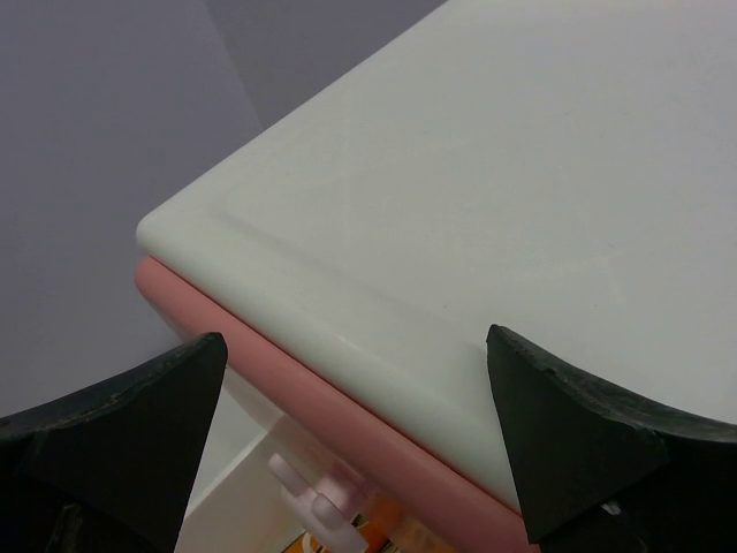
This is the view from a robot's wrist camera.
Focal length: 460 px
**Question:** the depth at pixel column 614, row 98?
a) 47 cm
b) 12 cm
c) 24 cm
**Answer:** c)

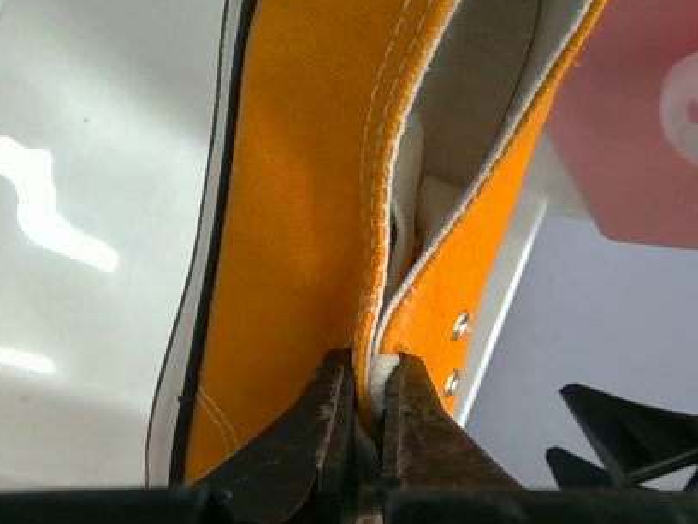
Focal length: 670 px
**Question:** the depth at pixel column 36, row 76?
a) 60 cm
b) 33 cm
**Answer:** b)

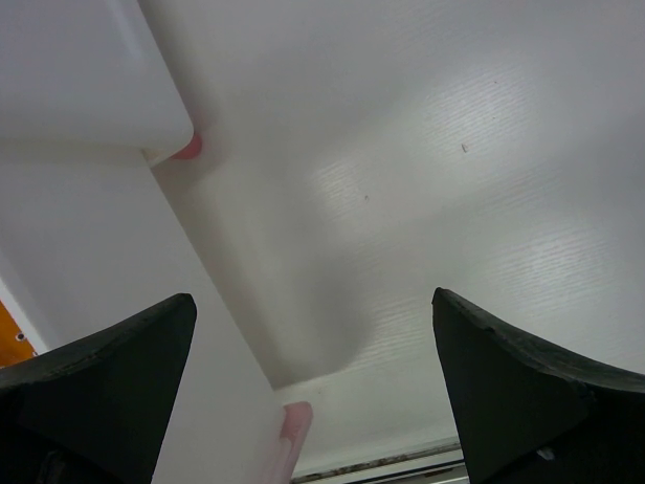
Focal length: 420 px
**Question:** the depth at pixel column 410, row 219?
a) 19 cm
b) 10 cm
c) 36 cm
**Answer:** c)

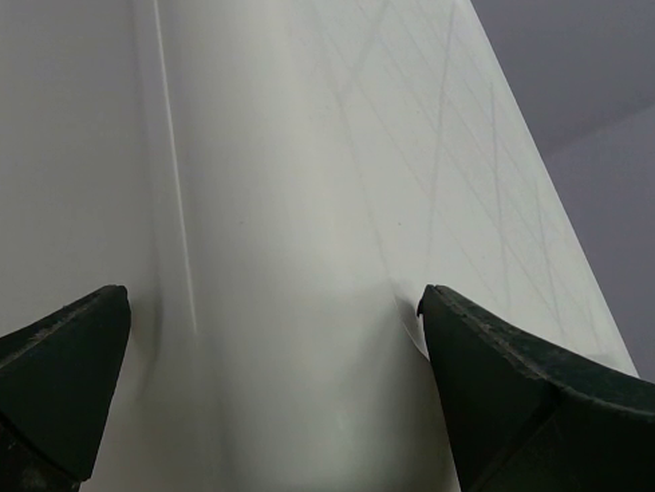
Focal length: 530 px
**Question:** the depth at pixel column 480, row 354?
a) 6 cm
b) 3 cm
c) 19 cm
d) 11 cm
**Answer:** d)

